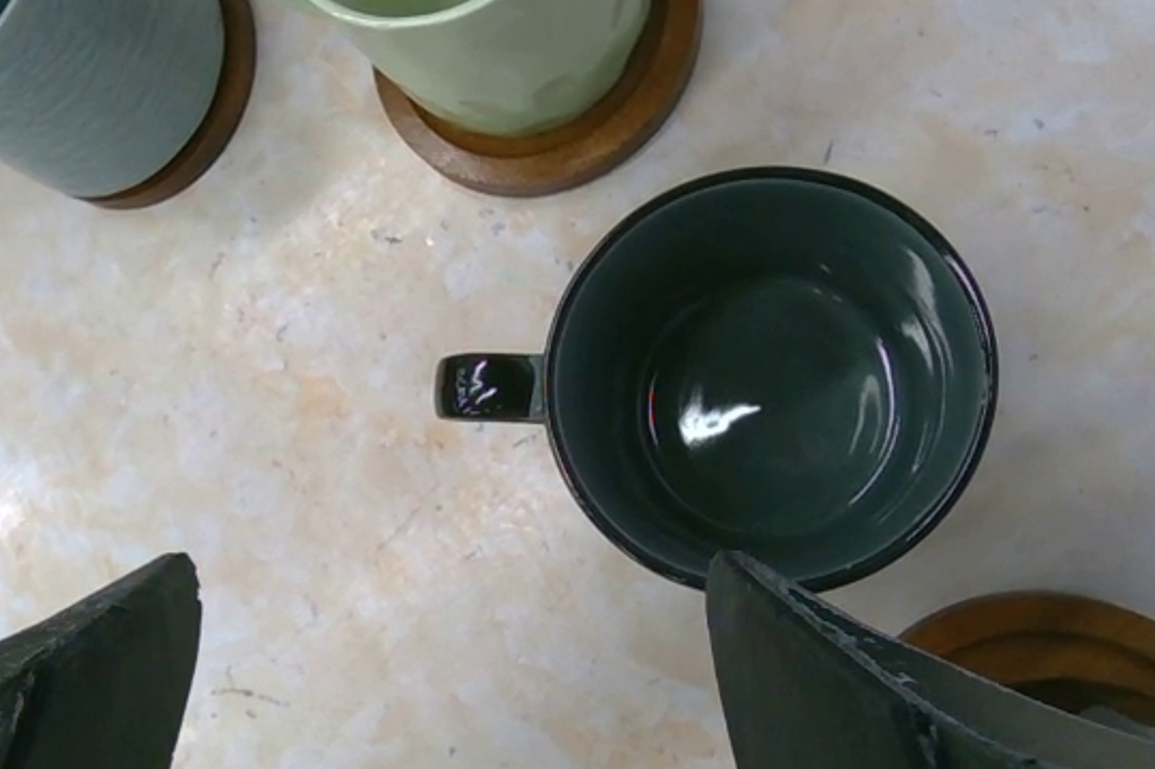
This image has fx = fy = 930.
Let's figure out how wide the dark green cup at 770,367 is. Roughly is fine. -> 9 cm.
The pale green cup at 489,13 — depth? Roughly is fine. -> 21 cm.
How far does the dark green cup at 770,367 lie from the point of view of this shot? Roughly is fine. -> 27 cm.
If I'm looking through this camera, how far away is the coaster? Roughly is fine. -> 29 cm.
